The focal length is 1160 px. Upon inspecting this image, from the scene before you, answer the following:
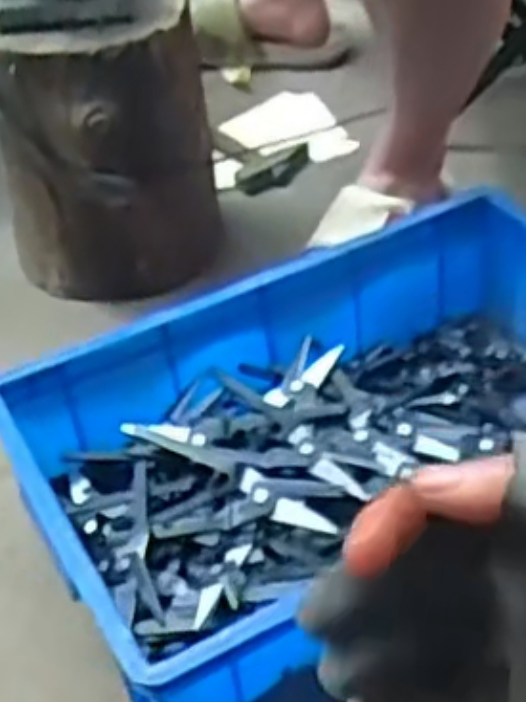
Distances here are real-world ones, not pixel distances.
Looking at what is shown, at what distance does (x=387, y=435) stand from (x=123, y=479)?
0.232m

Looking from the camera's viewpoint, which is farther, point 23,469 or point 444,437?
point 444,437

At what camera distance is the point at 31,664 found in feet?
3.450

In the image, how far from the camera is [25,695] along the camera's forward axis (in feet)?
3.373

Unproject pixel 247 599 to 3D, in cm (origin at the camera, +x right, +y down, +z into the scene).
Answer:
(-1.2, 18.9, 88.0)

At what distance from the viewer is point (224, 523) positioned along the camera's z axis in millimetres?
937

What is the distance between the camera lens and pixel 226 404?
104.9 centimetres

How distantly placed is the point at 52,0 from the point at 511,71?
1.858 ft

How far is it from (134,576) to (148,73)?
0.475 m

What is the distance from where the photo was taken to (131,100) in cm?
110.8

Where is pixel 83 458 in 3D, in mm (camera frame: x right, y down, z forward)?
(-154, 92, 995)

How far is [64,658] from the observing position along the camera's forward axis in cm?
105.9

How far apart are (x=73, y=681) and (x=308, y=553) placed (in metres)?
0.274

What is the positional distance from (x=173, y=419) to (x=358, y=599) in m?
0.750

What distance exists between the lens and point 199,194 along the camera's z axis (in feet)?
4.028

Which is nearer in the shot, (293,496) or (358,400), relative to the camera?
(293,496)

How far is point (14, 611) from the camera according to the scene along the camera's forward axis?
1073mm

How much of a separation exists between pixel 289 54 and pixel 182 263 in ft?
1.601

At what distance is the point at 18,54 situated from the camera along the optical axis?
1.071 metres

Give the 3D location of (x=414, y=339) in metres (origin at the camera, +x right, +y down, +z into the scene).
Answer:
(0.149, -0.011, 1.144)
